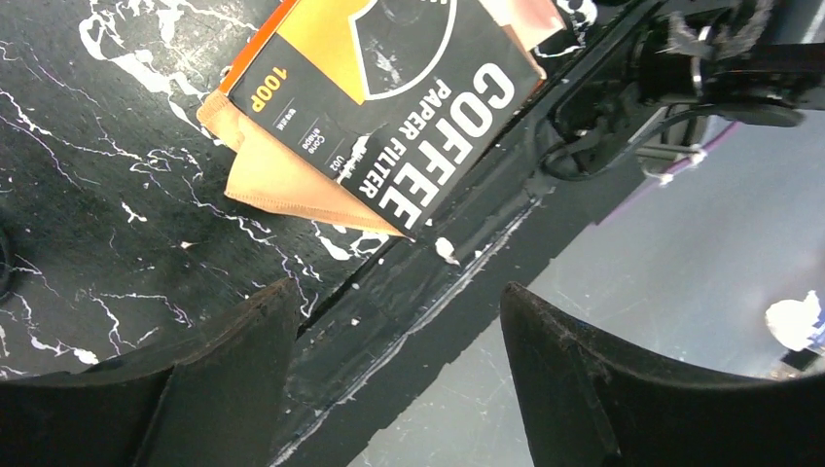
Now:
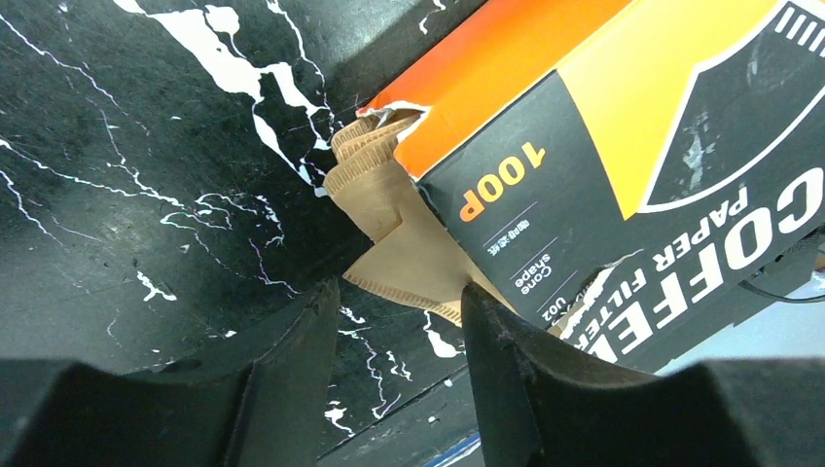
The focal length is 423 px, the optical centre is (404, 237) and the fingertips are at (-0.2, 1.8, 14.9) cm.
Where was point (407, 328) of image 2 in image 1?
[303, 235]
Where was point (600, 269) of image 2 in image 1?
[359, 136]
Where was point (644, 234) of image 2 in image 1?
[382, 114]
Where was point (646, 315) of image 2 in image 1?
[423, 174]
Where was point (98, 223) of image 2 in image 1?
[97, 172]
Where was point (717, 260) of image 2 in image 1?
[455, 130]
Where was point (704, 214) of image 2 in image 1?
[420, 98]
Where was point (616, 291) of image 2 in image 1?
[382, 153]
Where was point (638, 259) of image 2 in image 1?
[387, 130]
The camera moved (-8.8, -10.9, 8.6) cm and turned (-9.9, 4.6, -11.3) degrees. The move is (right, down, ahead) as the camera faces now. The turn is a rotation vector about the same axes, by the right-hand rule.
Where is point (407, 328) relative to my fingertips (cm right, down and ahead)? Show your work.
Same point in image 1: (303, 235)
Lens distortion: small
Corrected for the turn = (303, 235) rotated by (9.9, -4.6, 11.3) degrees = (274, 136)
Disparity in y = 136 − 328 = -192 px
Pixels from centre = 136 − 237 = -101 px
Depth = (focal length × move down − pixels from centre × move ahead) ÷ disparity = (423 × (-10.9) − (-101) × 8.6) ÷ (-192) = (-4610.7 − (-868.6)) ÷ (-192) = -3742.1 ÷ (-192) = 19.5 cm
Right of the camera = (x − centre x) × depth ÷ focal length = (407 − 404) × 19.5 ÷ 423 = 0.1 cm
Down from the camera = (y − centre y) × depth ÷ focal length = (328 − 237) × 19.5 ÷ 423 = 4.2 cm
Offset = (right, down, depth) − fingertips = (0.1, 4.2, 19.5) − (-0.2, 1.8, 14.9) = (0.3, 2.4, 4.6) cm
Between the fingers? no
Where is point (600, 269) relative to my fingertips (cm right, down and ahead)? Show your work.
Same point in image 1: (359, 136)
Lens distortion: small
Corrected for the turn = (359, 136) rotated by (9.9, -4.6, 11.3) degrees = (350, 42)
Disparity in x = 350 − 600 = -250 px
Pixels from centre = 350 − 404 = -54 px
Depth = (focal length × move right − pixels from centre × move ahead) ÷ disparity = (423 × (-8.8) − (-54) × 8.6) ÷ (-250) = (-3722.4 − (-464.4)) ÷ (-250) = -3258 ÷ (-250) = 13.0 cm
Right of the camera = (x − centre x) × depth ÷ focal length = (600 − 404) × 13.0 ÷ 423 = 6.0 cm
Down from the camera = (y − centre y) × depth ÷ focal length = (269 − 237) × 13.0 ÷ 423 = 1.0 cm
Offset = (right, down, depth) − fingertips = (6.0, 1.0, 13.0) − (-0.2, 1.8, 14.9) = (6.2, -0.8, -1.9) cm
Between the fingers? no
